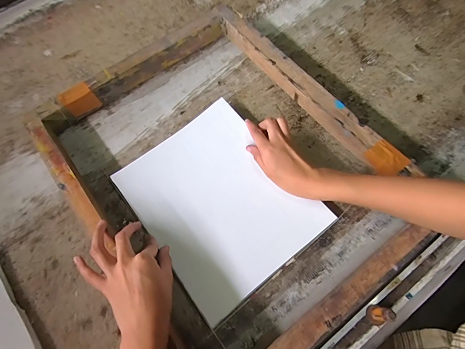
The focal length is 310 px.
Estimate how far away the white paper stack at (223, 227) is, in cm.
45.0
